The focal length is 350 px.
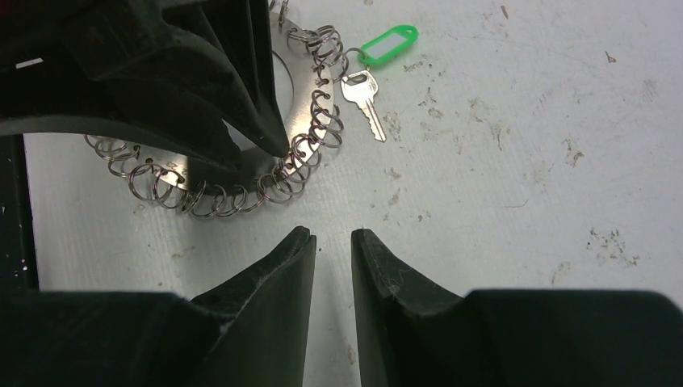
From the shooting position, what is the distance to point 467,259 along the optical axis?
223 mm

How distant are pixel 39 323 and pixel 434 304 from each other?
61mm

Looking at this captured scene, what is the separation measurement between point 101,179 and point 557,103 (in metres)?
0.316

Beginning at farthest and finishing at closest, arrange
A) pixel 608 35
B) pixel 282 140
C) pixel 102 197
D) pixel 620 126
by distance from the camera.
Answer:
pixel 608 35, pixel 620 126, pixel 102 197, pixel 282 140

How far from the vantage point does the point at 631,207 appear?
0.248 metres

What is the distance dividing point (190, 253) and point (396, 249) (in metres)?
0.124

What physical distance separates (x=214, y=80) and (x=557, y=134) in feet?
0.799

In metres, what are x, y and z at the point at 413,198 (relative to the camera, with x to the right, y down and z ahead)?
(0.047, 0.003, 0.229)

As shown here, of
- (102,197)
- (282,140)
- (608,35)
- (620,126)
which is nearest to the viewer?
(282,140)

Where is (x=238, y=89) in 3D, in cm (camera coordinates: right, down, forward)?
(-3.7, -3.8, 12.6)

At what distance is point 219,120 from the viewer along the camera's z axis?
0.593 feet

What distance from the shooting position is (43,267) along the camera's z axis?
193 millimetres

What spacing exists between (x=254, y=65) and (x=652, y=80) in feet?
1.032

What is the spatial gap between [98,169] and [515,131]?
0.276 m

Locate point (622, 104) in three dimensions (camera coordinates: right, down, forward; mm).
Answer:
(217, -69, 269)

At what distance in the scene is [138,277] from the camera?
0.197 meters

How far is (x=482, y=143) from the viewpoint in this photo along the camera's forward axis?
24.5 cm

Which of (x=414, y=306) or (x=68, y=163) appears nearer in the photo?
(x=414, y=306)

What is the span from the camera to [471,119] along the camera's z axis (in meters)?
0.249

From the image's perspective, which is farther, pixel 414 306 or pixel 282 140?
pixel 282 140

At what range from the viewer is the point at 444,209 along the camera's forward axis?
0.230 m

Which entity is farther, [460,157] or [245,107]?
[460,157]

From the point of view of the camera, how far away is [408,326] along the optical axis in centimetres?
4.6
